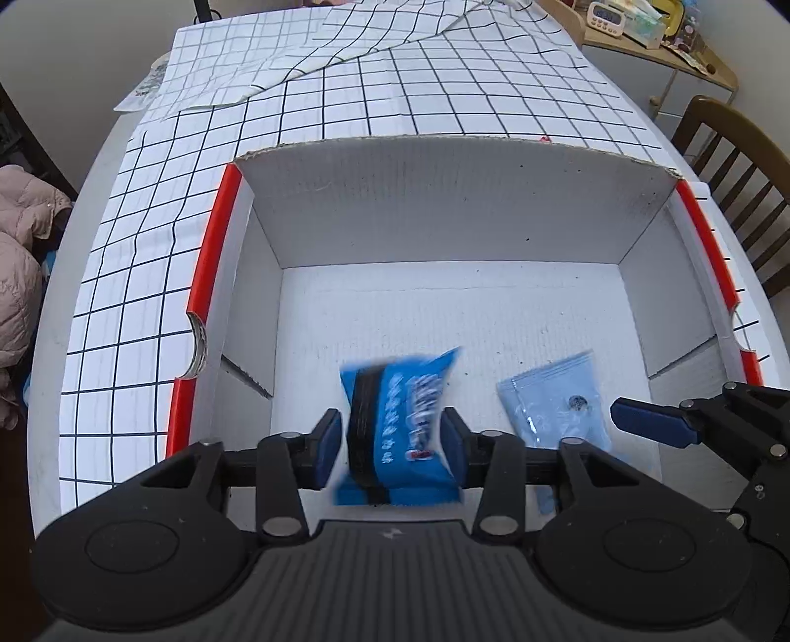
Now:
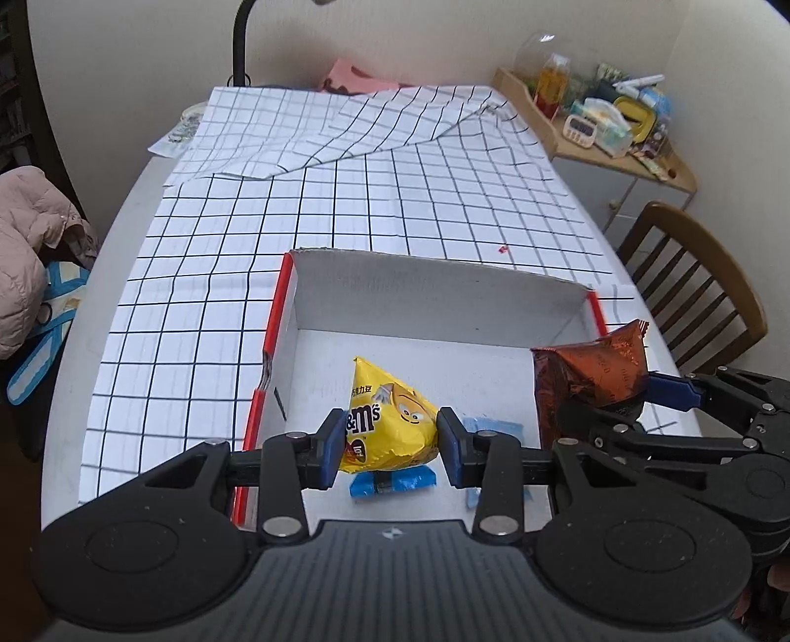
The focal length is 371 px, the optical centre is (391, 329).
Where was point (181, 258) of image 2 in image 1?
[145, 211]
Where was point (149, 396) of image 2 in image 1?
[115, 386]
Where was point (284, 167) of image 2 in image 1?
[260, 85]
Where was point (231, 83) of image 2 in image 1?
[197, 21]
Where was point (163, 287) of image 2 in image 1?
[125, 250]
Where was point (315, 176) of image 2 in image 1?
[299, 88]
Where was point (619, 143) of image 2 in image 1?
[652, 32]
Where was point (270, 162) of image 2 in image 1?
[244, 84]
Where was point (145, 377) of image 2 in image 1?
[110, 362]
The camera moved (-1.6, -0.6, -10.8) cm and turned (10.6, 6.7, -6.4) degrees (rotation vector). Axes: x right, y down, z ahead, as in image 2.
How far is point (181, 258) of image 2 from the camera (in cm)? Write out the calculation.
Match in image 1: (145, 211)
Lens distortion: too large to triangulate
Depth by eye ≈ 40.5 cm
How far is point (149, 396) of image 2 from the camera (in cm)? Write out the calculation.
Match in image 1: (115, 386)
Lens distortion: too large to triangulate
Depth by eye ≈ 30.5 cm
